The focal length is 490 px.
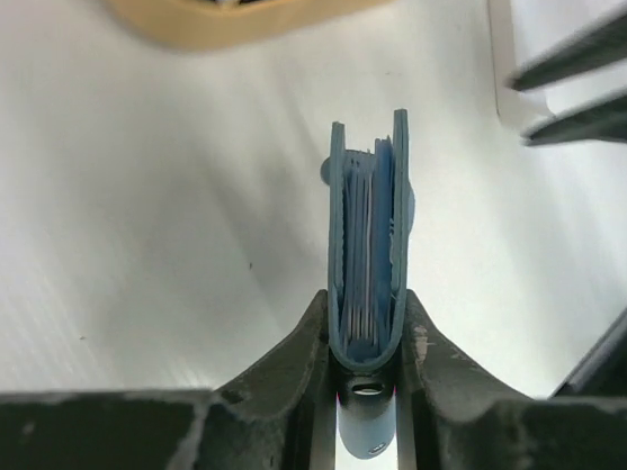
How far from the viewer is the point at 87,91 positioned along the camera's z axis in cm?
19.3

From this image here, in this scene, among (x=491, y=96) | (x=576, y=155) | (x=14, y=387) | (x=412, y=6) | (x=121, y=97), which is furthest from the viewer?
(x=576, y=155)

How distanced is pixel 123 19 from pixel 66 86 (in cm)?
3.6

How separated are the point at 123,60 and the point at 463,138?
0.19 metres

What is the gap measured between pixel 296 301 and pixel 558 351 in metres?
0.20

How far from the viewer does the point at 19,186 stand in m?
0.18

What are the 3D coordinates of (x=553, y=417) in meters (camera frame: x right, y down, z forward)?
(0.016, 0.012, 0.031)

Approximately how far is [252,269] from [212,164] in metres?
0.05

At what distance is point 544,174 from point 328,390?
30.8 centimetres

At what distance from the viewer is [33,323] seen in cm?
17.7

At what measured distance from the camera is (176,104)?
209 millimetres

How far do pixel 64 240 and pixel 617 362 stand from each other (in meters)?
0.36

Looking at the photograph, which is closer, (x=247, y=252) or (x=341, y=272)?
(x=341, y=272)

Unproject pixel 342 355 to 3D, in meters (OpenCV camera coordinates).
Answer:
(0.007, 0.026, 0.103)

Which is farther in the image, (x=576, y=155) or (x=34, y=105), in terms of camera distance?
(x=576, y=155)

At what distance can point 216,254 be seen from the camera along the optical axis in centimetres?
21.0

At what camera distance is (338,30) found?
0.25m

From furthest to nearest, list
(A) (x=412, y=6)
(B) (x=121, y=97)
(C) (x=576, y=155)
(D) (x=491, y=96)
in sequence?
(C) (x=576, y=155) → (D) (x=491, y=96) → (A) (x=412, y=6) → (B) (x=121, y=97)

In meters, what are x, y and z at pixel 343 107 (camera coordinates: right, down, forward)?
(0.016, -0.065, 0.250)

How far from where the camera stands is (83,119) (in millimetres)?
192

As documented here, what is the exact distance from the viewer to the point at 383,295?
115 mm

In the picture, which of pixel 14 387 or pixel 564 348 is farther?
pixel 564 348

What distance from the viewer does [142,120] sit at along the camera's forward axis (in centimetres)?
20.2
